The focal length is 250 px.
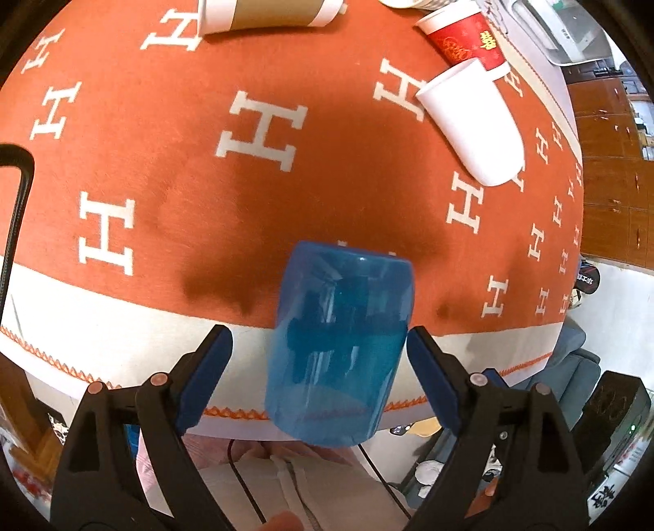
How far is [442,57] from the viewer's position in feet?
0.542

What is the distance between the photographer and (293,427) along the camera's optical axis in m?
0.114

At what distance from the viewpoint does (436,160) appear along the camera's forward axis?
7.01 inches

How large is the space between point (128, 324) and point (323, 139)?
17.9 centimetres

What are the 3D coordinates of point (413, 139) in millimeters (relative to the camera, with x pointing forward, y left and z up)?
(169, -70, 91)

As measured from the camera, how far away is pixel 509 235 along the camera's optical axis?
0.738ft

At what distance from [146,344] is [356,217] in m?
0.168

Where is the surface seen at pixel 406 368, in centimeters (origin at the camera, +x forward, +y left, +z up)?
(20.1, -7.7, -9.9)

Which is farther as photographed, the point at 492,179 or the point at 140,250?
the point at 492,179

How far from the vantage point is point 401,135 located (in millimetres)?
165

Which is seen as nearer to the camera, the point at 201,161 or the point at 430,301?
the point at 201,161

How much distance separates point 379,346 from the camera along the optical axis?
0.360 feet

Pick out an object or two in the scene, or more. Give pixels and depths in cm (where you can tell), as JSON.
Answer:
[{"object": "orange cloth", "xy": [245, 163], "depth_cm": 13.7}, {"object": "brown-sleeved cup", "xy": [269, 14]}, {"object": "translucent blue cup", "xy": [339, 343], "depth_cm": 10.7}, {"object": "red paper cup", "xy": [466, 36]}, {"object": "white cup", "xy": [474, 122], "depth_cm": 13.3}]

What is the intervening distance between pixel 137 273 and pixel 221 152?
0.296 ft

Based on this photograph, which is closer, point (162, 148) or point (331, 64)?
point (162, 148)

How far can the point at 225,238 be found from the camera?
0.461 ft

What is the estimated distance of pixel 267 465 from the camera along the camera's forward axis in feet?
0.723

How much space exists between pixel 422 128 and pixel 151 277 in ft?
0.730
